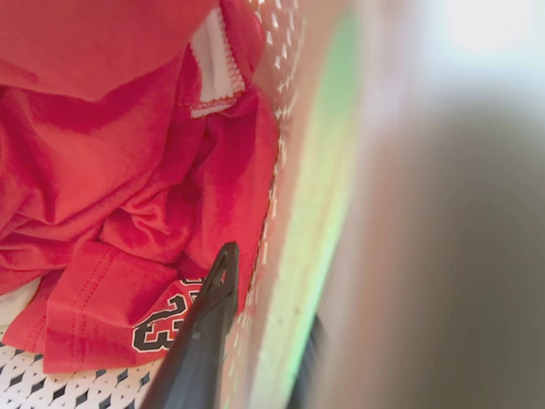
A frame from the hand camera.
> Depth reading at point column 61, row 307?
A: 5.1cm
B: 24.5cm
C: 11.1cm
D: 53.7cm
C
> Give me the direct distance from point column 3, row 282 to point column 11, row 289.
0.5cm
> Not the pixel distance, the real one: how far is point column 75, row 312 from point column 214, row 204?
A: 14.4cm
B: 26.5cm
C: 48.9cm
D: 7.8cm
D
